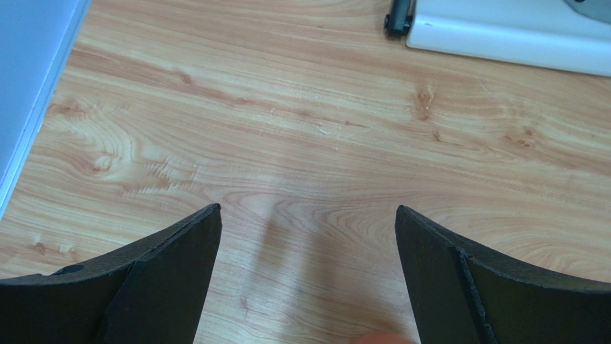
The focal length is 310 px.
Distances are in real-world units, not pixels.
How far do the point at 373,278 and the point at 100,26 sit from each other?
13.19 inches

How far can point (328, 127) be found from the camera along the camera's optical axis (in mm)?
266

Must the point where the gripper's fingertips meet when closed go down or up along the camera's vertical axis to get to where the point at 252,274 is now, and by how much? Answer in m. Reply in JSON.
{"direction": "down", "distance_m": 0.060}

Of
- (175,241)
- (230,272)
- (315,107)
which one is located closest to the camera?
(175,241)

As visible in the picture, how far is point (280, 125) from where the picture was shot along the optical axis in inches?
10.52

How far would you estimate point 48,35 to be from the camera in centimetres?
28.4

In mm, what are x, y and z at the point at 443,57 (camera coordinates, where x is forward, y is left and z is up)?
(274, -119, 105)

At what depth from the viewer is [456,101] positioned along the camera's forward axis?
0.878ft

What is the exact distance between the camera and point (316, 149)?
0.863 feet

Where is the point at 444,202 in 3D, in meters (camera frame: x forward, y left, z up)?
(0.253, -0.110, -0.023)

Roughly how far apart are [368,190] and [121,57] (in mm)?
254

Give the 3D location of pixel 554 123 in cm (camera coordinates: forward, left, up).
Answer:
(26.2, -20.9, 4.4)

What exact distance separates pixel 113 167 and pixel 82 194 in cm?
3.4

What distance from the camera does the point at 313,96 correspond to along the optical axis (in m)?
0.271

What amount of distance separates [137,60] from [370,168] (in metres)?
0.232

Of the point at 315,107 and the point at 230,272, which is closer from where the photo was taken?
the point at 230,272

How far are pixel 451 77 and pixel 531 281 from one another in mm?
245

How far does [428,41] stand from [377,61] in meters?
0.044

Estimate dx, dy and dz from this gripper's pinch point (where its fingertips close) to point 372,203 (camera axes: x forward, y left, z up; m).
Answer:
(0.105, -0.052, -0.005)

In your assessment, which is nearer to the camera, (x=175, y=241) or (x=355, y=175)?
(x=175, y=241)

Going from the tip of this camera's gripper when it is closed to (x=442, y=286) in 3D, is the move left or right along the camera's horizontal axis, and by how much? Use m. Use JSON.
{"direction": "right", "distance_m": 0.043}

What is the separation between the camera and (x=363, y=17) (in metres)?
0.283

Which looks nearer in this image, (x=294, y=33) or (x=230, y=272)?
(x=230, y=272)

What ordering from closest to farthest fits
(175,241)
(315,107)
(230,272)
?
(175,241), (230,272), (315,107)

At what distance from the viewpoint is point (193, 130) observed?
0.880 ft

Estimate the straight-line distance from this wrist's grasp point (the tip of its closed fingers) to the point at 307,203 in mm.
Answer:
106

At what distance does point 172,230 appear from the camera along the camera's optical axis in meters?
0.106
